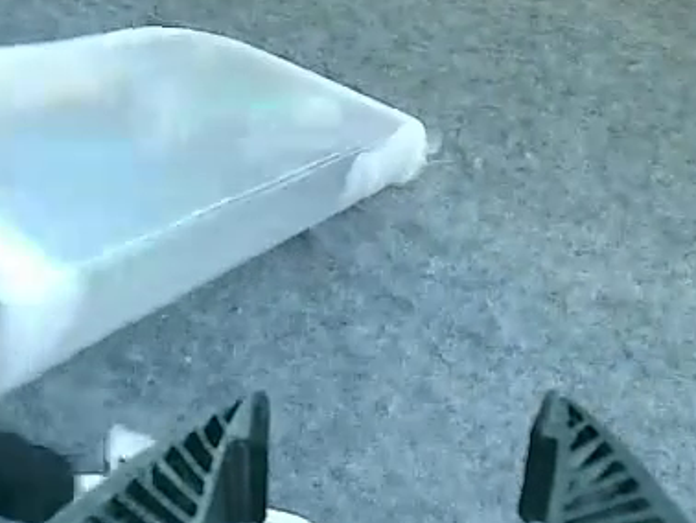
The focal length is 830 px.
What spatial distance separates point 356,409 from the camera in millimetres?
276

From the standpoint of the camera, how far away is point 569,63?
38.7cm

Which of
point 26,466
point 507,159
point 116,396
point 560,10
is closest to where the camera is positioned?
point 26,466

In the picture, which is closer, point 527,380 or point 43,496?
point 43,496

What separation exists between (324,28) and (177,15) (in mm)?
67

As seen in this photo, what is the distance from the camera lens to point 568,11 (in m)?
0.409

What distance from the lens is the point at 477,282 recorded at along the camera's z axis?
0.310 m

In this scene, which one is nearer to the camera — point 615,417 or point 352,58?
point 615,417

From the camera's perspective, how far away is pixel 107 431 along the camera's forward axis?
26.3 cm

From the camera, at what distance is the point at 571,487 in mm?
104

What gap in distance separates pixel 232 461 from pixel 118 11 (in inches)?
12.04

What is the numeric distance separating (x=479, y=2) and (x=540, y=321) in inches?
7.04

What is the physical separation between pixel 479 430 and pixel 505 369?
1.00 inches

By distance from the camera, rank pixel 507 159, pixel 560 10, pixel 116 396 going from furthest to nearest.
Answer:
pixel 560 10 > pixel 507 159 > pixel 116 396

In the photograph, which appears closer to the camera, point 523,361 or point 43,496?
point 43,496

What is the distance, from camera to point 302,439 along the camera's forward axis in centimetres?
26.9

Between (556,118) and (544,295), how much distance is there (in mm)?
95

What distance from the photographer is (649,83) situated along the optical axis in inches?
15.21

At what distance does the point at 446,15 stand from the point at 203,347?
209mm

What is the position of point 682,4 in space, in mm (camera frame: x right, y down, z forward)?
(168, -130, 424)

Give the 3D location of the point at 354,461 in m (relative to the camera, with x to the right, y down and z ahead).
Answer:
(0.002, 0.064, 0.267)

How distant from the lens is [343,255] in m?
0.309

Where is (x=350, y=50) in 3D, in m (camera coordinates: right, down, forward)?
(0.001, -0.096, 0.375)
